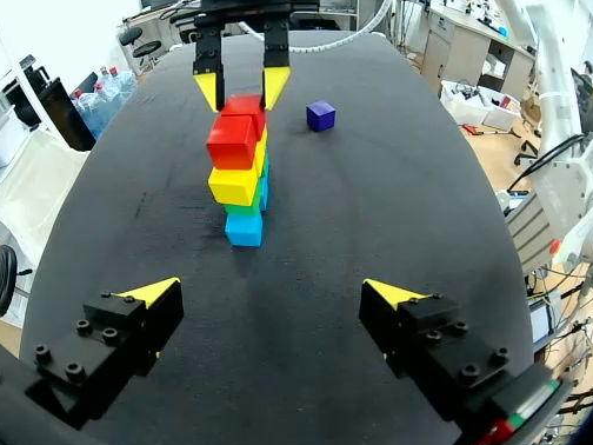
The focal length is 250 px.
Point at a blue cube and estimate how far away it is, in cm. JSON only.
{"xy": [241, 227], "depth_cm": 23.0}
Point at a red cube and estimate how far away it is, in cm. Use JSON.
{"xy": [231, 143], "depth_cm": 17.4}
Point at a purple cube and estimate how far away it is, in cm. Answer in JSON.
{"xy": [320, 113], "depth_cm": 32.3}
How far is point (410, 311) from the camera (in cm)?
6.1
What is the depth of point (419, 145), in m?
0.32
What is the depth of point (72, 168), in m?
0.95
